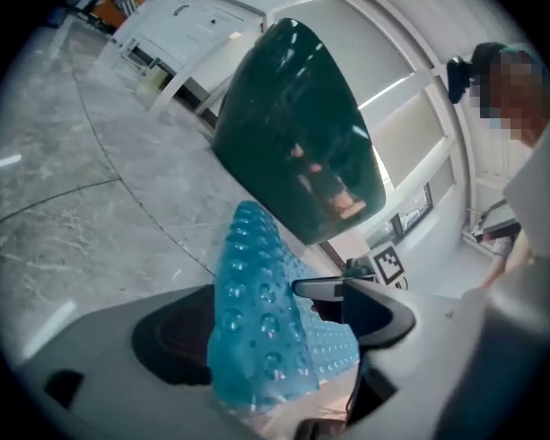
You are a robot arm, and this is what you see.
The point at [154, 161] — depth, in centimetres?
20.2 cm.
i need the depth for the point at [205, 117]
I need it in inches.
34.0 in.
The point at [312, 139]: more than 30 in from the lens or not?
Nope.
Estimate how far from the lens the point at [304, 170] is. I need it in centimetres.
50.9 cm.
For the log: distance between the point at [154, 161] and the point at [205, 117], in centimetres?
102.0 cm.
